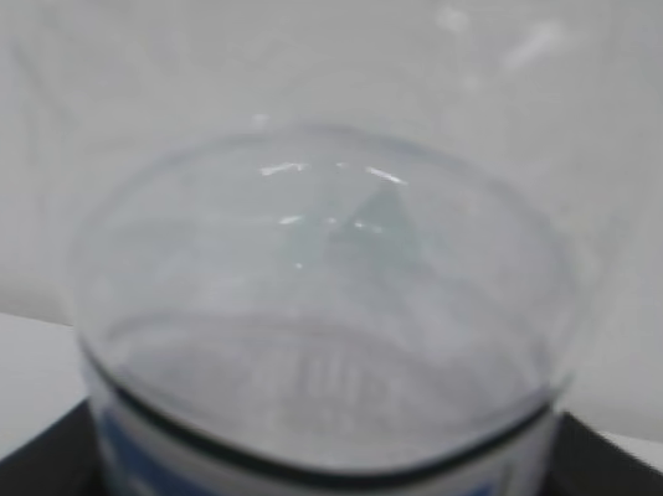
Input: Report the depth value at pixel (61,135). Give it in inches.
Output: About 11 in from the camera.
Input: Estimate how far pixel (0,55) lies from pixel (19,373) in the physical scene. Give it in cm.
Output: I get 14 cm.
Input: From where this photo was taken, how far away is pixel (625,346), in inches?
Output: Estimated at 11 in.
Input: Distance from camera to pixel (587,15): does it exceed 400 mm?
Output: No.
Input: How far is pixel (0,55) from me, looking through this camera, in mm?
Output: 266 mm from the camera.
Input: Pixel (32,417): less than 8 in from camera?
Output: No.
